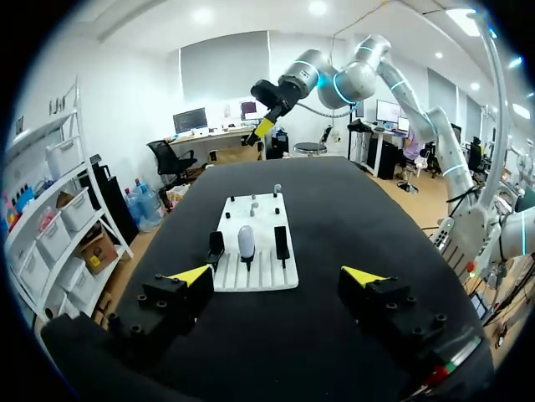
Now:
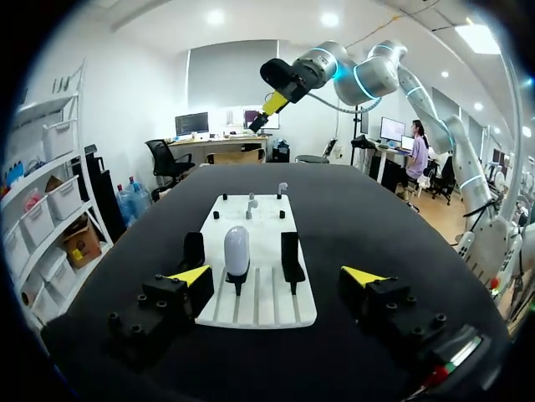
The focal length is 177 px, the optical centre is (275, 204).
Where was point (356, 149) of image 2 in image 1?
[353, 133]
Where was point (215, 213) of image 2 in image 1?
[226, 213]
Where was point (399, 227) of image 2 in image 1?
[374, 216]
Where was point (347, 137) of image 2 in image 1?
[343, 122]
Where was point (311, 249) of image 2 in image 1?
[298, 236]
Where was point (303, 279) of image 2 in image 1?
[289, 256]
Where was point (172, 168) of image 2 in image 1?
[176, 167]
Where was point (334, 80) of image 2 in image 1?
[317, 87]
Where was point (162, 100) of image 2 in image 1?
[158, 100]
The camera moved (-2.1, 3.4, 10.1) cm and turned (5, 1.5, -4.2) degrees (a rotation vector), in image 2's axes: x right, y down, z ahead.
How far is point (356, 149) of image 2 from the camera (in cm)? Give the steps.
Match in image 1: (353, 133)
Lens distortion: too large to triangulate
Depth by eye ≈ 266.9 cm
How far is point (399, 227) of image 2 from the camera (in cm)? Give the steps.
Match in image 1: (374, 216)
Lens distortion: too large to triangulate
Depth by eye ≈ 29.1 cm
